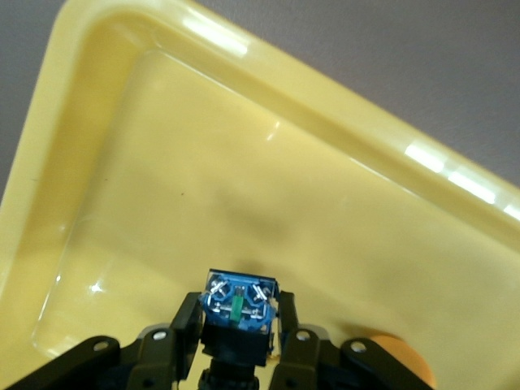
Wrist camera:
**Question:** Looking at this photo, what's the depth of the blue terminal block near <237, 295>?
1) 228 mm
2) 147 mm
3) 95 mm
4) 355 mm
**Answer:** 2) 147 mm

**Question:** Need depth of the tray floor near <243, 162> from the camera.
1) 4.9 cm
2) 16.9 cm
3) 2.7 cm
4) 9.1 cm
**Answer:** 2) 16.9 cm

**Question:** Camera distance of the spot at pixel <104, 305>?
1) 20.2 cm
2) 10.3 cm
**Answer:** 1) 20.2 cm

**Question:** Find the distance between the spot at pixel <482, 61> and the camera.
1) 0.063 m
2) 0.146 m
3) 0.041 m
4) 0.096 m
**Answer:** 2) 0.146 m

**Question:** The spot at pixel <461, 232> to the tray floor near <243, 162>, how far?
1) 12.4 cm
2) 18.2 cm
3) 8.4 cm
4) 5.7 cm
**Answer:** 1) 12.4 cm

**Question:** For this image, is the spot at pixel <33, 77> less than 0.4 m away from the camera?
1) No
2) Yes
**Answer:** 2) Yes

